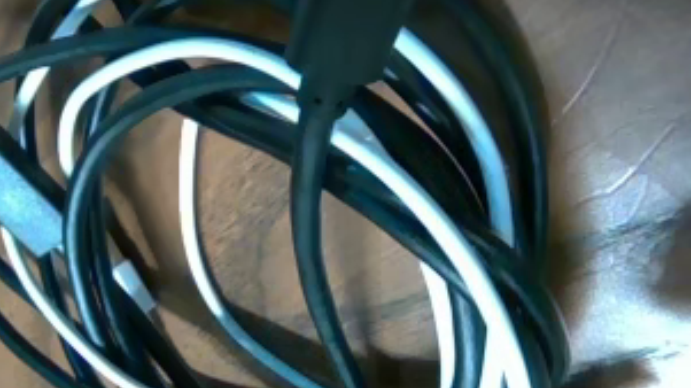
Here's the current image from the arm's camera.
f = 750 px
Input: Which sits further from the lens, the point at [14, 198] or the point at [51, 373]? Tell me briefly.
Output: the point at [51, 373]
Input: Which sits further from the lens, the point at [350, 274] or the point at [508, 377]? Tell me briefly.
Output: the point at [350, 274]
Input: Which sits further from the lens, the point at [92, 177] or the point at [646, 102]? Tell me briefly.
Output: the point at [92, 177]
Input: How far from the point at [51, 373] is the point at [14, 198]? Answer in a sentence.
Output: The distance is about 0.048 meters.
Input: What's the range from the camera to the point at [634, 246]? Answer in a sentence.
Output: It's about 0.122 meters away.
